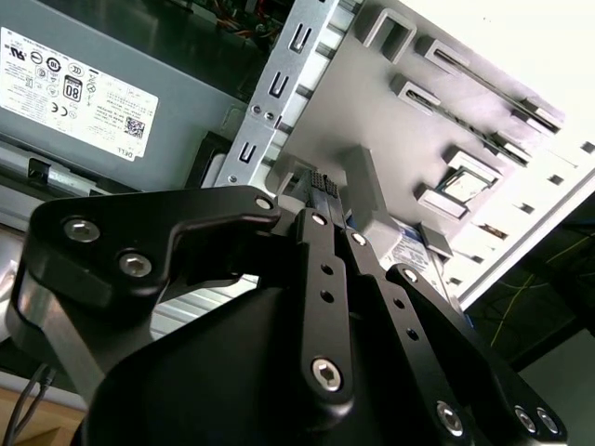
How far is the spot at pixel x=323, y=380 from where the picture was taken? 6.3 cm.
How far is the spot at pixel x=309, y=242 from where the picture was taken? 10.7 cm.
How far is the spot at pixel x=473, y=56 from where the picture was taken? 31.0 cm.
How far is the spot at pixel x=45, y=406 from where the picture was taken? 90.0 cm.
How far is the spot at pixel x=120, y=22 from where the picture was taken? 19.6 cm.
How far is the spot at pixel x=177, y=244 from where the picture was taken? 8.8 cm.
